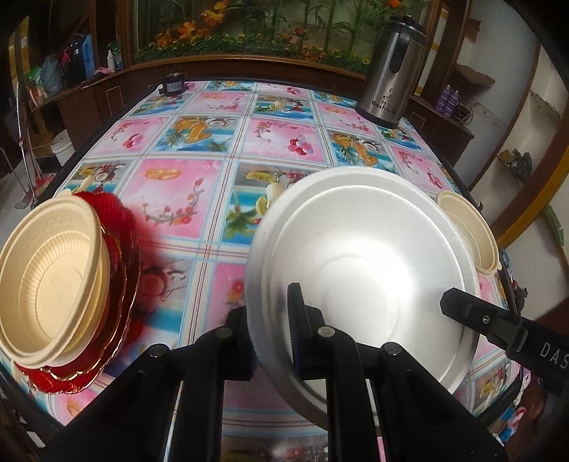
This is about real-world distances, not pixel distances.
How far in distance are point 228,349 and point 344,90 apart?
4.591 ft

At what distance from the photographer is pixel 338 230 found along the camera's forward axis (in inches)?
5.76

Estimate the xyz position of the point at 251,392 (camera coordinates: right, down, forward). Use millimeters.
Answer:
(-17, 120, 132)

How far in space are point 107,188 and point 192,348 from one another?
279 mm

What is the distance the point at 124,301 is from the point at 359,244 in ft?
0.590

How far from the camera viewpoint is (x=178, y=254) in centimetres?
19.6

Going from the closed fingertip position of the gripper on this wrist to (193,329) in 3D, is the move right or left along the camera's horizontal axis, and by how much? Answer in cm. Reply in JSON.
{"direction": "left", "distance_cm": 6.4}

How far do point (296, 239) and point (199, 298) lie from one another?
0.103 meters

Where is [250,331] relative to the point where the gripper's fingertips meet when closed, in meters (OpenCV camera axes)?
(-0.009, 0.005, -0.050)

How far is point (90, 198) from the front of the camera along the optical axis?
0.547 feet

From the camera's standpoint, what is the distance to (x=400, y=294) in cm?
14.3

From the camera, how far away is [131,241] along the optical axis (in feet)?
0.498

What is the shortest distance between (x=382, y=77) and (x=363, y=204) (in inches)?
17.92

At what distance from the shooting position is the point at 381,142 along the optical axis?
392 millimetres

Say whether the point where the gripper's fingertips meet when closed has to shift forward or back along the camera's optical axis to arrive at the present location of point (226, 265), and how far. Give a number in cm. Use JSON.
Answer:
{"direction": "forward", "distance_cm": 6.6}

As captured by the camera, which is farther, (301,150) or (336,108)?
(336,108)

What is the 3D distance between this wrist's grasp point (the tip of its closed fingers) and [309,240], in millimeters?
38

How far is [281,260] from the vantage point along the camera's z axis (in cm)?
12.2

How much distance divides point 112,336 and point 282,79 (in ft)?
4.338

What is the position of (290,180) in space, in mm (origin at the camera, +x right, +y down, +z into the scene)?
(21, -68, 275)

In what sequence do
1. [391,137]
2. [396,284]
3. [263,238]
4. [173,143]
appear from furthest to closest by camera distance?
[391,137] > [173,143] > [396,284] > [263,238]

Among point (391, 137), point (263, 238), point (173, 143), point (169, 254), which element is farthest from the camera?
point (391, 137)

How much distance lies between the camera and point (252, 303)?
0.285 feet

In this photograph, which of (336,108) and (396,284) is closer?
(396,284)

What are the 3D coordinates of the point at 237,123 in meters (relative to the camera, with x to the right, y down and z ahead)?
(-0.065, -0.196, 0.353)

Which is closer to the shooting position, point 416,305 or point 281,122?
point 416,305

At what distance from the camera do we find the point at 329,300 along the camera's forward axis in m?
0.139
